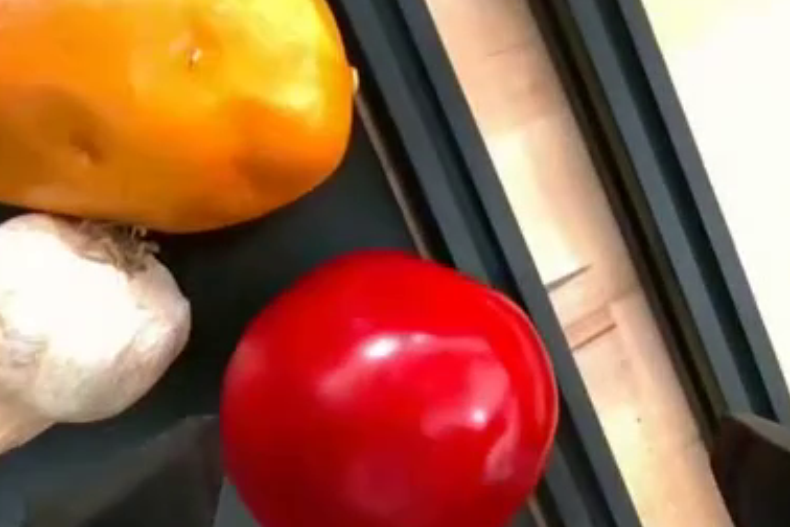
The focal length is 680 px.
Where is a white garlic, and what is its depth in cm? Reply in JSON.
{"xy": [65, 325], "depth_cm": 13.7}
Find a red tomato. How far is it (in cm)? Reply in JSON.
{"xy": [387, 415], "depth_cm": 12.4}
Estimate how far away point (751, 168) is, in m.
0.20
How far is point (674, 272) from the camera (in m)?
0.19
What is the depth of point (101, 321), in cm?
13.8
